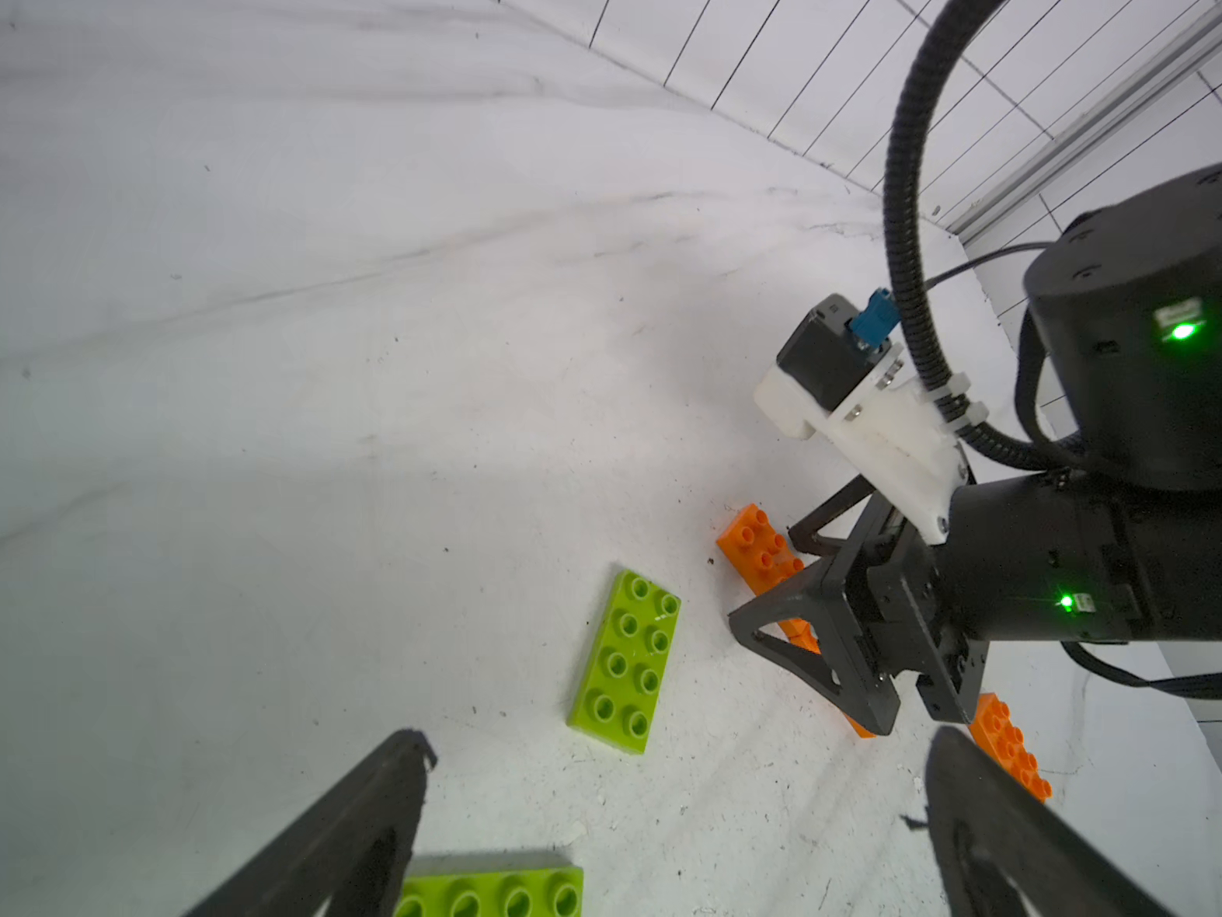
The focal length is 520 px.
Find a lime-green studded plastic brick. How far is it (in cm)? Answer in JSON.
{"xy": [616, 695], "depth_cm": 20.6}
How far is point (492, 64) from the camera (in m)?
0.334
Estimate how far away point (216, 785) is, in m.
0.145
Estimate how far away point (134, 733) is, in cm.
14.1
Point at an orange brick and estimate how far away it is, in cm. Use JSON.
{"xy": [999, 737], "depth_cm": 32.4}
